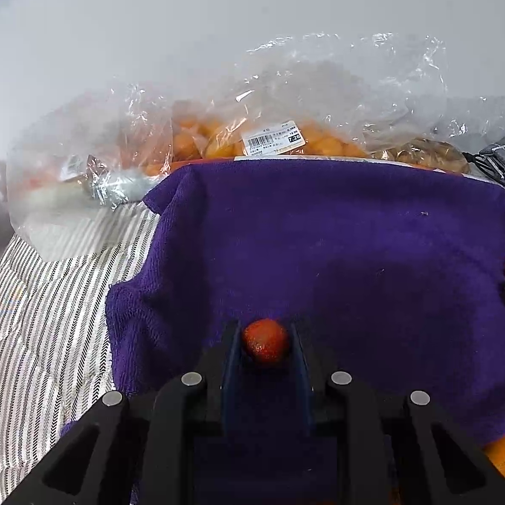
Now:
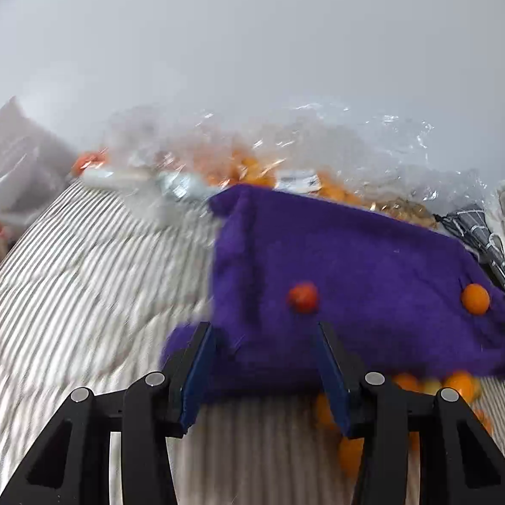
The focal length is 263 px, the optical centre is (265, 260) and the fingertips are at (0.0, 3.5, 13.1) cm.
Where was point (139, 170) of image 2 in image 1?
[71, 185]
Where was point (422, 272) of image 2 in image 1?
[453, 241]
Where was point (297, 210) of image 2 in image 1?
[267, 183]
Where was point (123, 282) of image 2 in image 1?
[62, 340]
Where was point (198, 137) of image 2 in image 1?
[130, 121]
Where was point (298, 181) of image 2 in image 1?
[274, 140]
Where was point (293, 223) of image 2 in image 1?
[264, 203]
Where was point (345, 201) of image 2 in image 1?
[342, 154]
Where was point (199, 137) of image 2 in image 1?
[131, 120]
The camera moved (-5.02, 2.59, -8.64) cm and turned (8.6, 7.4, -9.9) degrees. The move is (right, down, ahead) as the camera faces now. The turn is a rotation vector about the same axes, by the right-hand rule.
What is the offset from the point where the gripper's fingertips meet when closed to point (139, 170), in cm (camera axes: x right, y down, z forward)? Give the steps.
In image 1: (71, 185)
Lens distortion: too large to triangulate
Depth by eye ≈ 26.9 cm
Right of the camera ≈ -14.7 cm
Down from the camera ≈ -10.5 cm
From the fingertips = (right, down, depth) - fingertips = (-14.7, -10.5, 26.9) - (0.0, 3.5, 13.1) = (-14.7, -14.0, 13.8) cm
Between the fingers? no
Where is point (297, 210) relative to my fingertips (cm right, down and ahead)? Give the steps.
In image 1: (267, 183)
Lens distortion: small
Without the rotation = (267, 183) rotated by (-8.6, -7.4, 9.9) degrees = (243, 223)
Parallax in x = 243 - 297 = -54 px
Pixels from centre = 243 - 265 = -22 px
Depth = (focal length × move right - pixels from centre × move ahead) / parallax = (263 × (-5.02) - (-22) × (-8.64)) / (-54) = (-1320.26 - 190.08) / (-54) = -1510.34 / (-54) = 28.0 cm
Right of the camera ≈ 3.5 cm
Down from the camera ≈ -5.5 cm
From the fingertips = (right, down, depth) - fingertips = (3.5, -5.5, 28.0) - (0.0, 3.5, 13.1) = (3.5, -9.0, 14.9) cm
Between the fingers? no
